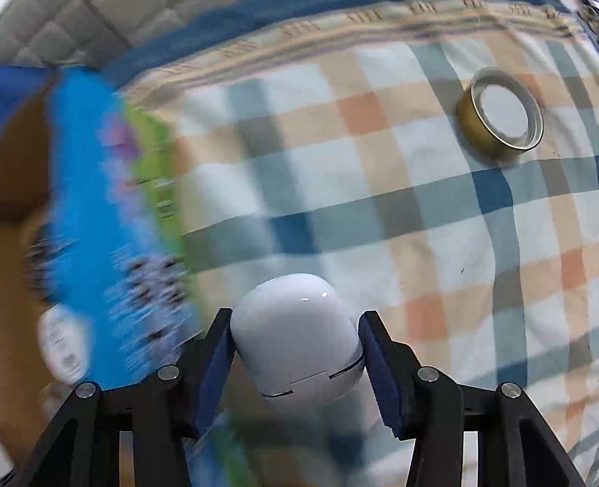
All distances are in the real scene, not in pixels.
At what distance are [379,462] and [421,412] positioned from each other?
0.569 ft

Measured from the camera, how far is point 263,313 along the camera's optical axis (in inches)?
4.31

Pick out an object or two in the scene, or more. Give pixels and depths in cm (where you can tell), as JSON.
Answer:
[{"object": "cloth", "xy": [442, 227], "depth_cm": 18.2}, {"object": "white case", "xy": [294, 336], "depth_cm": 10.7}, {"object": "gold lid", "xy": [500, 114], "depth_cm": 15.8}, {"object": "box", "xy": [99, 212]}]

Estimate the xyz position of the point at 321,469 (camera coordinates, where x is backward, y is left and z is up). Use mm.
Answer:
(-186, -18, -183)

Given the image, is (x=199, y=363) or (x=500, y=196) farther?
(x=500, y=196)

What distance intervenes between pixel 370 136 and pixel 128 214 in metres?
0.16

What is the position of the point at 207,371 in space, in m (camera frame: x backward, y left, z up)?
(-0.080, 0.028, -0.039)

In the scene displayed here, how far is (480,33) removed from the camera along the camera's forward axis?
16.2 centimetres

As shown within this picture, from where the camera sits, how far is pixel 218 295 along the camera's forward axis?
0.20 metres

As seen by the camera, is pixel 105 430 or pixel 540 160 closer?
pixel 105 430

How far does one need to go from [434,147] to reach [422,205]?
1.71 inches

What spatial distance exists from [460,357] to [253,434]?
16.9 centimetres

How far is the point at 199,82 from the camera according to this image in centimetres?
20.5

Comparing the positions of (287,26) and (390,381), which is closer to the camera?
(390,381)

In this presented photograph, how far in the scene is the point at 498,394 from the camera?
0.203 ft

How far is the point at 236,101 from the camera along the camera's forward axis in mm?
202

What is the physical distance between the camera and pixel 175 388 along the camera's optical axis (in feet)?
0.23

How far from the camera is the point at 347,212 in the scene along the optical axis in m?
0.19
